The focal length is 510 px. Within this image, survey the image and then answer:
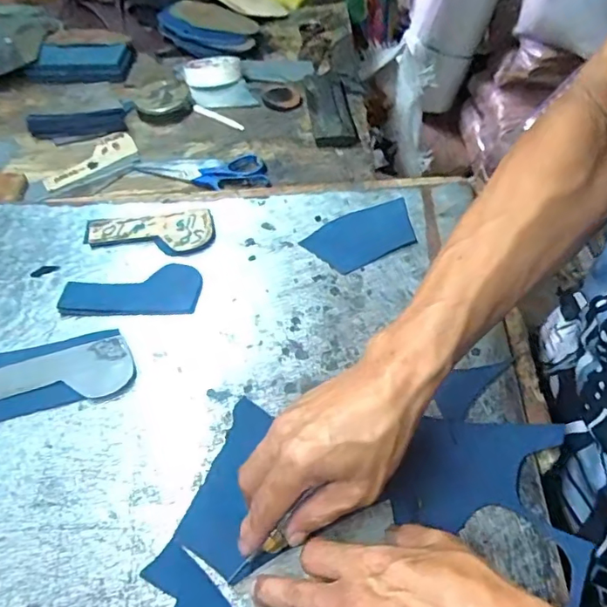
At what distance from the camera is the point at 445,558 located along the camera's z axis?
0.267m

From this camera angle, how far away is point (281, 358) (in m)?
0.448

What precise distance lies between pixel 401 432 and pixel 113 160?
1.742ft

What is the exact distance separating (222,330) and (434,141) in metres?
1.741

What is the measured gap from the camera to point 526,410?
412 millimetres

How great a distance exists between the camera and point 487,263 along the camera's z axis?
1.052 feet

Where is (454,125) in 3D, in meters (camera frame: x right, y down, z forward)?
(0.603, -0.711, 2.035)

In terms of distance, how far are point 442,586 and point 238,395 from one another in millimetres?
227

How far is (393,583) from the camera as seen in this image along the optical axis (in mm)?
263

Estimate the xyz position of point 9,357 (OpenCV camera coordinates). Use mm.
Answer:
(-265, 48, 459)

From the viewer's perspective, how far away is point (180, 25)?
0.832 metres

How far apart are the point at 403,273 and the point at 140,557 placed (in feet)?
1.059

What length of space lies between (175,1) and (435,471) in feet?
2.789

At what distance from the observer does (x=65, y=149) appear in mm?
677

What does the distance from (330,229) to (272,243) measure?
6.2 centimetres

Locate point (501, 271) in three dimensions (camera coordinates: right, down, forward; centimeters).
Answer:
(12.5, -2.0, 32.2)

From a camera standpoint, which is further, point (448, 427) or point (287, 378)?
point (287, 378)

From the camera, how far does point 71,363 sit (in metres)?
0.448

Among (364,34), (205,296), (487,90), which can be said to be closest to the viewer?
(205,296)

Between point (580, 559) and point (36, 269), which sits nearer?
point (580, 559)

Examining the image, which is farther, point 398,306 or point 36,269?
point 36,269

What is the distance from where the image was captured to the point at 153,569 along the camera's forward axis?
35.1 cm

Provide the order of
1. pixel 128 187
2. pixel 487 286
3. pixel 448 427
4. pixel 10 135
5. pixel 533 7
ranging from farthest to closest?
pixel 533 7, pixel 10 135, pixel 128 187, pixel 448 427, pixel 487 286
